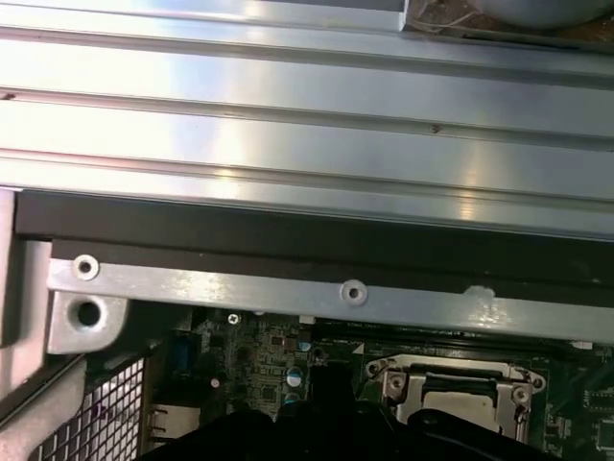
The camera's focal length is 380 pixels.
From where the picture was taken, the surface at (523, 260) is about 6.8 cm away.
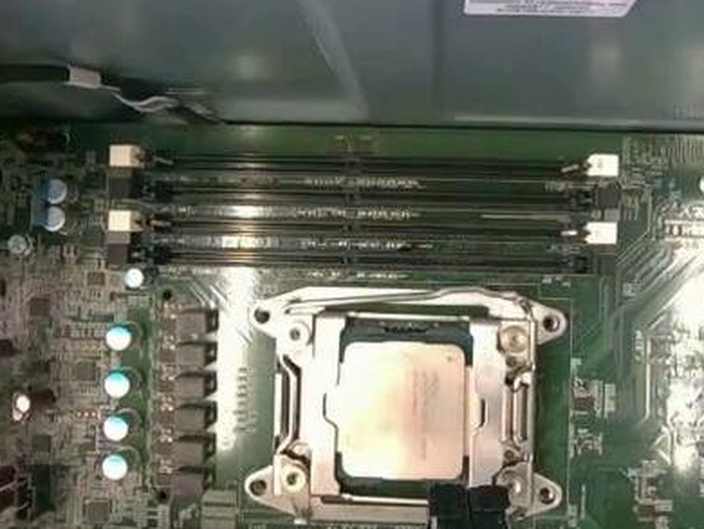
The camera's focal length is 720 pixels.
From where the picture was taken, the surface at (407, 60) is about 16.5 cm away.
